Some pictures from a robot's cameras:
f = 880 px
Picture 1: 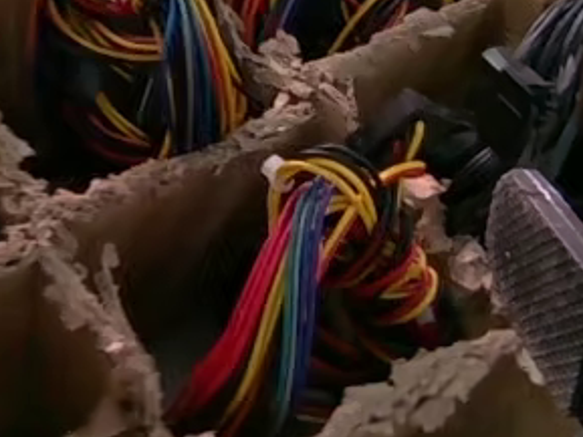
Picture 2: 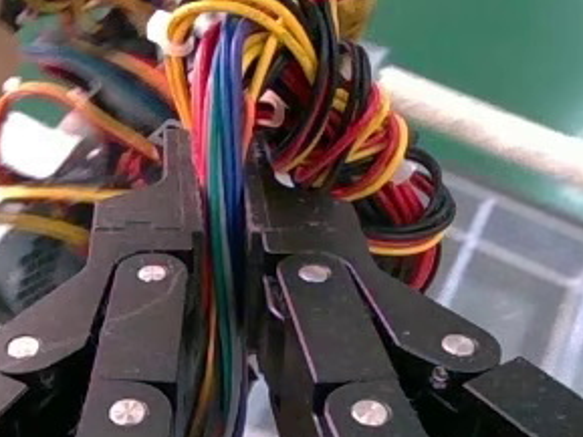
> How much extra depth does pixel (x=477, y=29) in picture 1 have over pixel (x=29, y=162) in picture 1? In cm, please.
6.7 cm
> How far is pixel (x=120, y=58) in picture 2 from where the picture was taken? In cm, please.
39.6 cm
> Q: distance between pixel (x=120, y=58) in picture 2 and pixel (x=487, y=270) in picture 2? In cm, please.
28.2 cm
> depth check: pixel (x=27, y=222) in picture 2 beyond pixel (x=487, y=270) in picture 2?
no
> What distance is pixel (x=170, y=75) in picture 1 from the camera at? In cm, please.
22.1 cm
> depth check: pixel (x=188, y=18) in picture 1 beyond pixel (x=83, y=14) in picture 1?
no
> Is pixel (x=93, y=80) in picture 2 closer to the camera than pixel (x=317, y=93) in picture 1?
no
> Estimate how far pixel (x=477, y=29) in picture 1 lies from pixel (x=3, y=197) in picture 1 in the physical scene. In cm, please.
16.8 cm
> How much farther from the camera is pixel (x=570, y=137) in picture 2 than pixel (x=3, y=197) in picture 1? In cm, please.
35.0 cm
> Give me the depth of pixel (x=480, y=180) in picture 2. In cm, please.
58.3 cm
